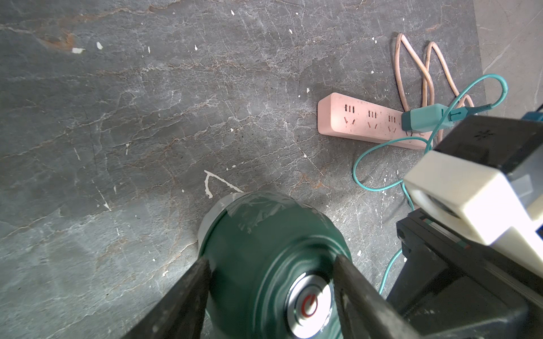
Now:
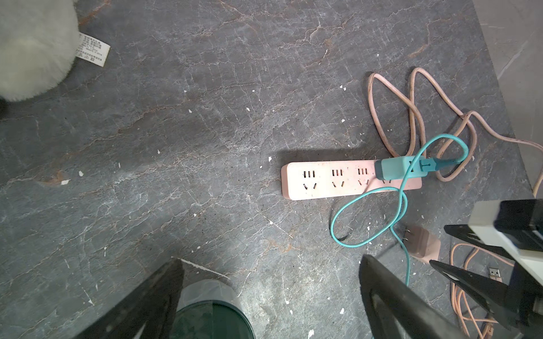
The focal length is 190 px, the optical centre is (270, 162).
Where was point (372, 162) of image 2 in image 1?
[400, 113]
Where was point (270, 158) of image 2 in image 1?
[308, 90]
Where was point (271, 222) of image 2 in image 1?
[305, 155]
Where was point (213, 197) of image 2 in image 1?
[251, 115]
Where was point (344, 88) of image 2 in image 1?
[375, 41]
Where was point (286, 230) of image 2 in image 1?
[318, 167]
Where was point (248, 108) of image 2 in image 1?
[290, 30]
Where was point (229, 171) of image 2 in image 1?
[269, 91]
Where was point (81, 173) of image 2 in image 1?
[99, 45]
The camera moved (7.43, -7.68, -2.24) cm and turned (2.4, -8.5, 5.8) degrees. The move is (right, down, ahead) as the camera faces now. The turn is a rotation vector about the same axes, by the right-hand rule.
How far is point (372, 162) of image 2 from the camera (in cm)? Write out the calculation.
Match in image 1: (400, 113)
Lens distortion: small
With the camera's turn undone = (400, 113) rotated by (-2.4, 8.5, -5.8) degrees = (438, 100)
Parallax in x = 438 - 372 = 66 px
Pixels from centre = 438 - 270 = 168 px
Depth = (focal length · move right - pixels from centre · move ahead) / parallax = (190 · 7.43 - 168 · (-2.24)) / 66 = (1411.7 - (-376.32)) / 66 = 1788.02 / 66 = 27.1 cm
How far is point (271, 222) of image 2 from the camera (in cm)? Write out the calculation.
Match in image 1: (305, 155)
Lens distortion: small
With the camera's turn undone = (305, 155) rotated by (-2.4, 8.5, -5.8) degrees = (335, 158)
Parallax in x = 335 - 271 = 64 px
Pixels from centre = 335 - 270 = 65 px
Depth = (focal length · move right - pixels from centre · move ahead) / parallax = (190 · 7.43 - 65 · (-2.24)) / 64 = (1411.7 - (-145.6)) / 64 = 1557.3 / 64 = 24.3 cm
